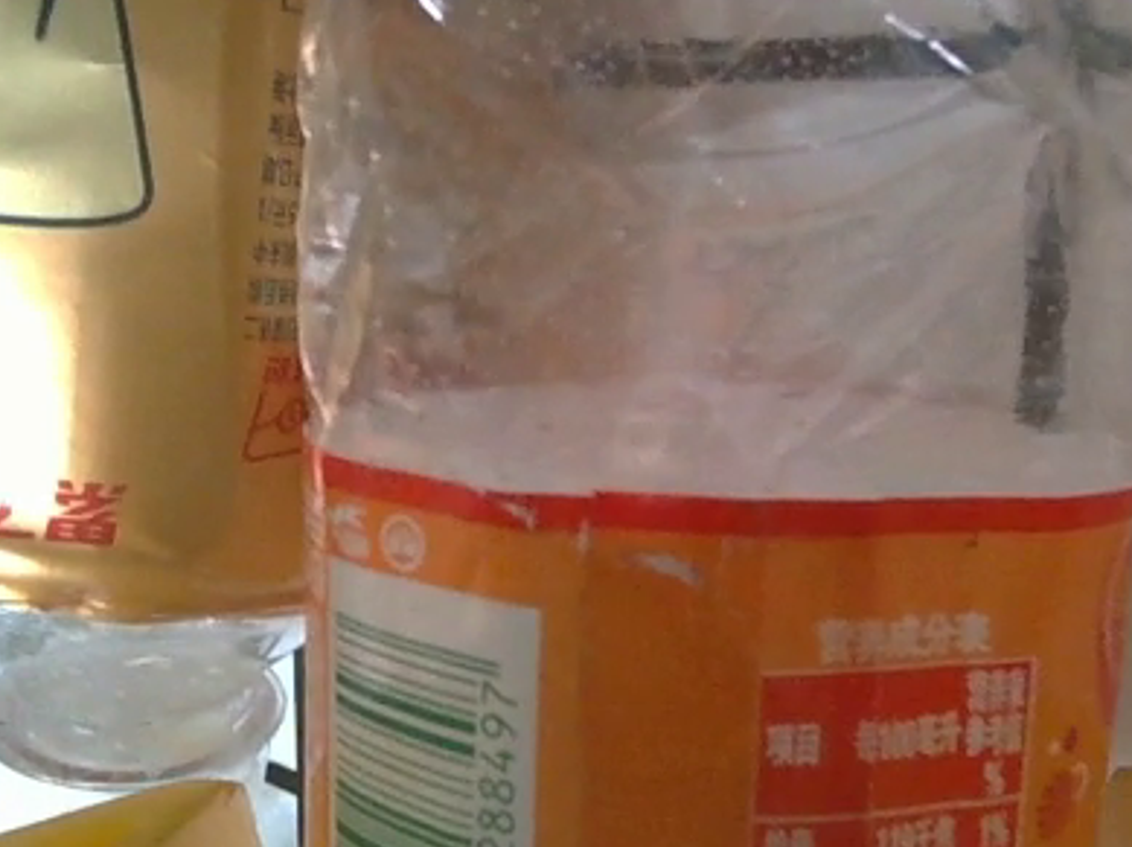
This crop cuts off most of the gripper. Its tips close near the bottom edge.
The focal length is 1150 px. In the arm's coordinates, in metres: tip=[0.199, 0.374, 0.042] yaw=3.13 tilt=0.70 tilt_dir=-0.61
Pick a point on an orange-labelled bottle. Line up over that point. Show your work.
Orange-labelled bottle: at (728, 574)
Spot straight below the gripper: (676, 835)
Error right in the picture ≈ 0.020 m
Error up in the picture ≈ 0.028 m
Picture right, in the arm's axes = (cos(yaw), sin(yaw)) = (cos(3.13), sin(3.13)) = (-1.000, 0.012)
Picture up, in the arm's axes = (-sin(yaw), cos(yaw)) = (-0.012, -1.000)
Move = error right · picture right + error up · picture up = 0.020 · (-1.000, 0.012) + 0.028 · (-0.012, -1.000) = (-0.020, -0.028) m
Goal = tip + move = (0.199, 0.374) + (-0.020, -0.028) = (0.179, 0.346) m
Length of the move = √((-0.020)² + (-0.028)²) = 0.034 m
Lined up already (within 0.02 m)? 0.034 ≥ 0.02, so no
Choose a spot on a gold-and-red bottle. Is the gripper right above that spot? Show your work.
Gold-and-red bottle: at (10, 135)
Spot straight below the gripper: (676, 835)
Error right in the picture ≈ -0.033 m
Error up in the picture ≈ 0.056 m
Picture right, in the arm's axes = (cos(yaw), sin(yaw)) = (cos(3.13), sin(3.13)) = (-1.000, 0.012)
Picture up, in the arm's axes = (-sin(yaw), cos(yaw)) = (-0.012, -1.000)
Move = error right · picture right + error up · picture up = -0.033 · (-1.000, 0.012) + 0.056 · (-0.012, -1.000) = (0.032, -0.056) m
Goal = tip + move = (0.199, 0.374) + (0.032, -0.056) = (0.231, 0.318) m
Length of the move = √(0.032² + (-0.056)²) = 0.064 m
Lined up (within 0.02 m)? 0.064 ≥ 0.02, so no
